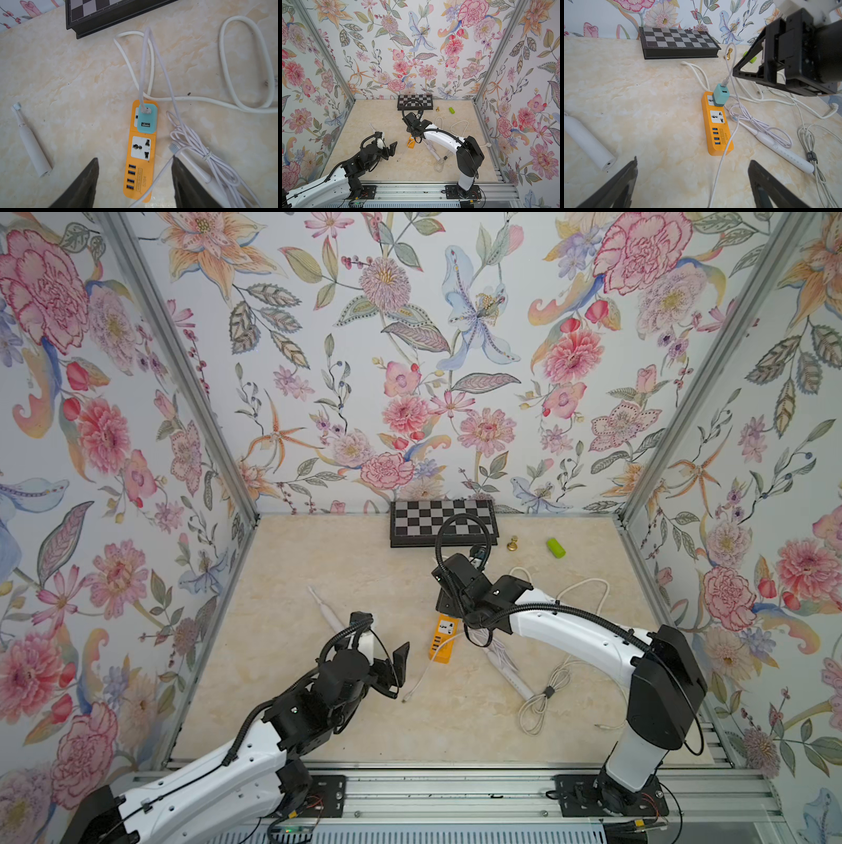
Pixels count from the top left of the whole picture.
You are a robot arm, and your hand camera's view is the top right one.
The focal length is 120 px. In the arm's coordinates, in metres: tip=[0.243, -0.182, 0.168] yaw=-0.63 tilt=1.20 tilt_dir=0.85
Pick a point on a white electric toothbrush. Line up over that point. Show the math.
White electric toothbrush: at (582, 137)
Going straight down, the gripper lands at: (674, 190)
Offset right in the picture ≈ -0.175 m
Offset up in the picture ≈ 0.069 m
Picture right, in the arm's axes = (cos(yaw), sin(yaw)) = (cos(-0.63), sin(-0.63)) = (0.808, -0.589)
Picture up, in the arm's axes = (-sin(yaw), cos(yaw)) = (0.589, 0.808)
Move = offset right · picture right + offset up · picture up = -0.175 · (0.808, -0.589) + 0.069 · (0.589, 0.808) = (-0.101, 0.159) m
New position = tip + move = (0.243, -0.182) + (-0.101, 0.159) = (0.142, -0.023) m
Length of the move = √((-0.101)² + 0.159²) = 0.188 m
Lined up to begin with (within 0.02 m)? 0.188 ≥ 0.02, so no
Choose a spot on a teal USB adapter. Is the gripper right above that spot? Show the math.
Teal USB adapter: at (720, 96)
Going straight down, the gripper lands at: (674, 190)
Offset right in the picture ≈ 0.087 m
Offset up in the picture ≈ 0.172 m
Picture right, in the arm's axes = (cos(yaw), sin(yaw)) = (cos(-0.63), sin(-0.63)) = (0.808, -0.589)
Picture up, in the arm's axes = (-sin(yaw), cos(yaw)) = (0.589, 0.808)
Move = offset right · picture right + offset up · picture up = 0.087 · (0.808, -0.589) + 0.172 · (0.589, 0.808) = (0.172, 0.088) m
New position = tip + move = (0.243, -0.182) + (0.172, 0.088) = (0.415, -0.094) m
Length of the move = √(0.172² + 0.088²) = 0.193 m
Lined up (within 0.02 m)? 0.193 ≥ 0.02, so no
